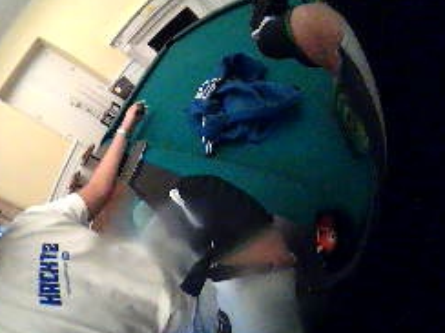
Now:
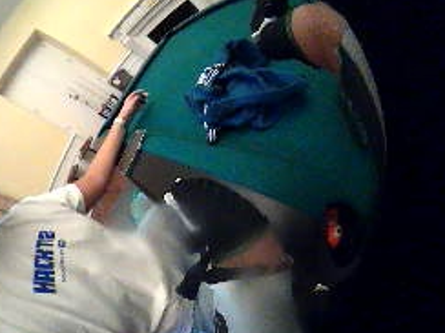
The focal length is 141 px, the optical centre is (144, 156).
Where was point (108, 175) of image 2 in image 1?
[110, 185]
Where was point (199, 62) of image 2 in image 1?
[198, 74]
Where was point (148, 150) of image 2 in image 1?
[149, 161]
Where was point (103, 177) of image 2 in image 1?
[106, 186]
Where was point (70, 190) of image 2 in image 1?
[72, 199]
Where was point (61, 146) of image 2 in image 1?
[63, 153]
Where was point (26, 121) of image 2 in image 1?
[28, 128]
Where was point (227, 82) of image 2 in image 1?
[223, 97]
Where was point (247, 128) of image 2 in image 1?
[243, 141]
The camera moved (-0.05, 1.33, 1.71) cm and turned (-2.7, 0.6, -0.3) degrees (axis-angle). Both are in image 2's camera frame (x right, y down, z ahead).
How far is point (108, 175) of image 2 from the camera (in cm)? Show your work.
Same point in image 1: (110, 185)
Lens distortion: small
With the camera's turn undone = (110, 185) rotated by (2.7, -0.6, 0.3) degrees = (109, 178)
Disparity in y = 178 − 175 = 3 px, too small to triangulate
Depth by eye ≈ 51.5 cm
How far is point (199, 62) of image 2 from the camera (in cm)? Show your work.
Same point in image 1: (198, 74)
Lens distortion: too large to triangulate
Depth by eye ≈ 47.1 cm
